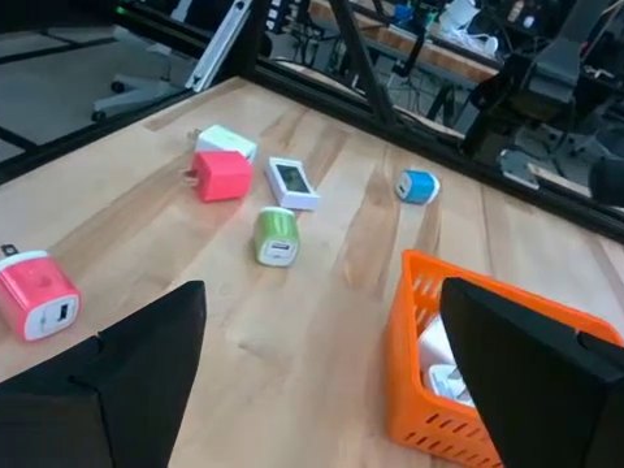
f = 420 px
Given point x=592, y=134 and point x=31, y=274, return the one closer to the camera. point x=31, y=274
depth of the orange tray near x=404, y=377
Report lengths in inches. 8.6
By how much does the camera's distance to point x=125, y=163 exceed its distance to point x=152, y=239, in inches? 2.2
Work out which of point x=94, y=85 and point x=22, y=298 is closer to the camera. point x=22, y=298
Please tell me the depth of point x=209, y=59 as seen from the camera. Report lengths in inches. 20.6
